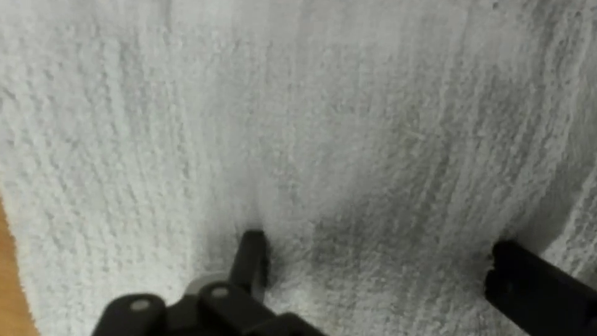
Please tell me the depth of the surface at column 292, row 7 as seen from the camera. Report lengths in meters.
0.135
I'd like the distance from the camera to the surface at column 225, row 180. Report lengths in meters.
0.152
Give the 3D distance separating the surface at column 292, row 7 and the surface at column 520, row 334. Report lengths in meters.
0.135
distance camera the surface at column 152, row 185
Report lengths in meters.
0.155
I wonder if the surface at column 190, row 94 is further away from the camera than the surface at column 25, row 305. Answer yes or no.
No.
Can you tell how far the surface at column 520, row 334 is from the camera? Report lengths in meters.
0.158
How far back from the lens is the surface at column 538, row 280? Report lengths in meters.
0.133
